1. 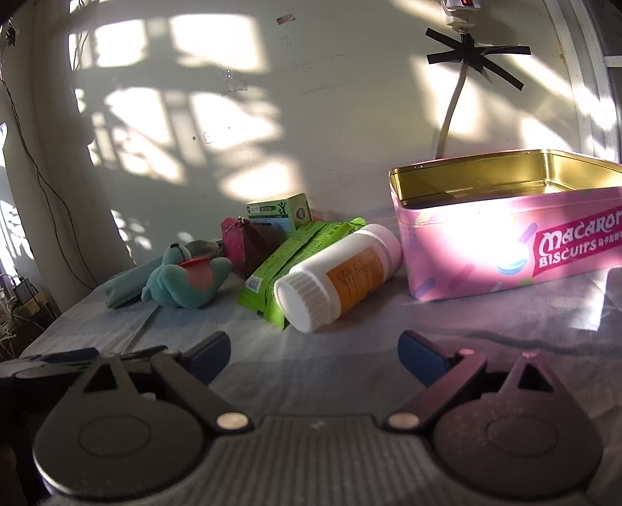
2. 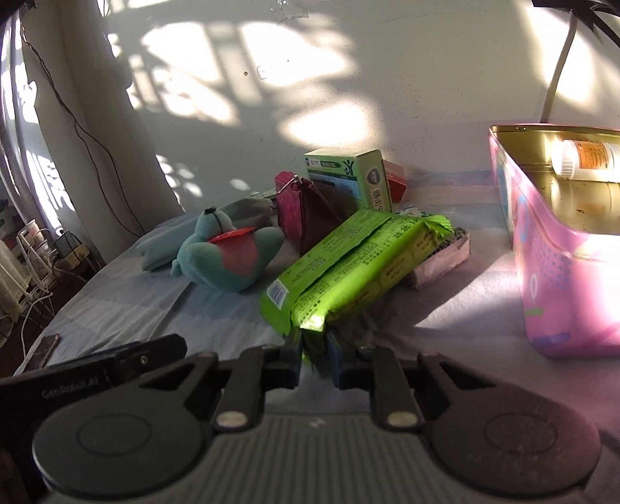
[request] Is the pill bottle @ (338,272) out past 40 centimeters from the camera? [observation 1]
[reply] Nope
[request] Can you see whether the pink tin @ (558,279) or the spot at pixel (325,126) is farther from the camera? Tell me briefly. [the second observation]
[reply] Looks like the spot at pixel (325,126).
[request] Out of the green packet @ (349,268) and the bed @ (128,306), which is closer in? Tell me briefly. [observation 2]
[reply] I'd say the green packet.
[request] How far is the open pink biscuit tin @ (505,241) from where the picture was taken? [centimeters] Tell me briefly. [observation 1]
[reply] Maybe 17.6 centimeters.
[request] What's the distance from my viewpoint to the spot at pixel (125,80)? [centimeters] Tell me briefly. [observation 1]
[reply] The spot at pixel (125,80) sits about 42.9 centimeters away.
